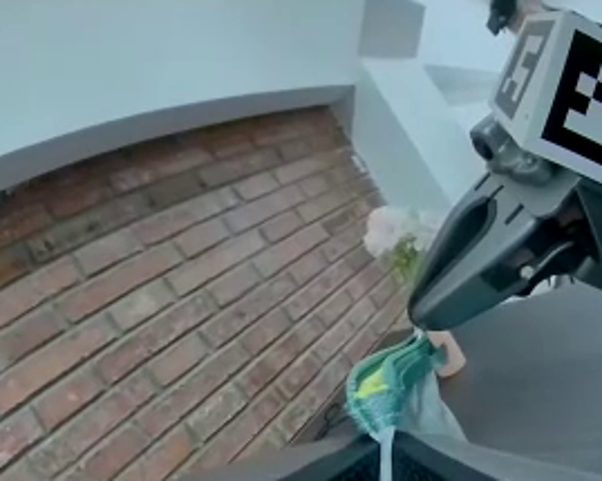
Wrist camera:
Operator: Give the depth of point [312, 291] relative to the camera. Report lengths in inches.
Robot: 32.0 inches
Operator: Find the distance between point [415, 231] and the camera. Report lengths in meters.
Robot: 0.491 meters
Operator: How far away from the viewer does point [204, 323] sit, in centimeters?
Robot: 66.0 centimeters
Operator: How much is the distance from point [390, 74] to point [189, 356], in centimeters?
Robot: 99.6 centimeters
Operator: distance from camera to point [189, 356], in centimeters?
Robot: 62.0 centimeters
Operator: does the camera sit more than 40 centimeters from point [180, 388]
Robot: yes
